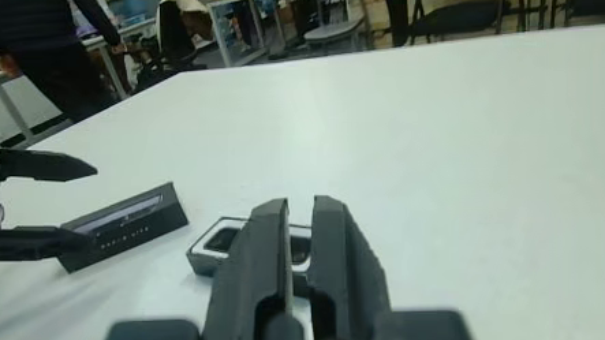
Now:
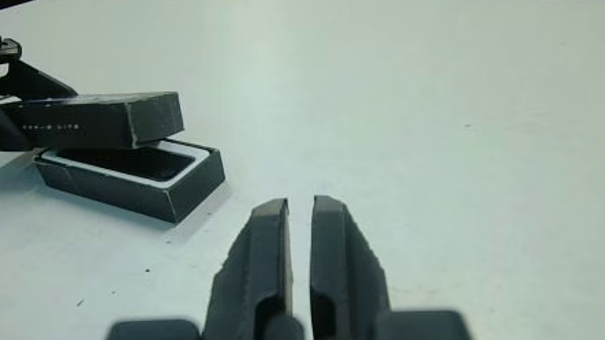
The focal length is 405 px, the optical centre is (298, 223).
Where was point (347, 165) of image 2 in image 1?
[451, 233]
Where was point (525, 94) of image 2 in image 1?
out of view
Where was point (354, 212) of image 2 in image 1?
[470, 280]
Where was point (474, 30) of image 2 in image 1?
[541, 76]
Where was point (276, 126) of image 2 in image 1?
[373, 199]
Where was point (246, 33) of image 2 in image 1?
[320, 109]
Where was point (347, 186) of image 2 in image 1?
[457, 254]
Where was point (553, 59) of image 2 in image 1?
out of view
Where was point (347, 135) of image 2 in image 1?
[443, 202]
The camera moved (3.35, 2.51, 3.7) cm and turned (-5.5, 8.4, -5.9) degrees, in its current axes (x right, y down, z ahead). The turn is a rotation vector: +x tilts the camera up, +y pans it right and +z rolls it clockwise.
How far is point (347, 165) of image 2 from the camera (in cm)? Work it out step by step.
Same point in image 1: (451, 233)
Lens distortion: small
Corrected for the turn = (451, 233) rotated by (5.5, -8.4, 5.9) degrees = (387, 207)
Disparity in y = 207 − 165 = 42 px
Pixels from centre = 207 − 223 = -16 px
Depth = (focal length × move down − pixels from centre × move ahead) ÷ disparity = (405 × 2.51 − (-16) × 3.7) ÷ 42 = (1016.55 − (-59.2)) ÷ 42 = 1075.75 ÷ 42 = 25.6 cm
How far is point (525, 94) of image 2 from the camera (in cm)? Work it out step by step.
Same point in image 1: out of view, so can't triangulate
Estimated depth ≈ 31.8 cm
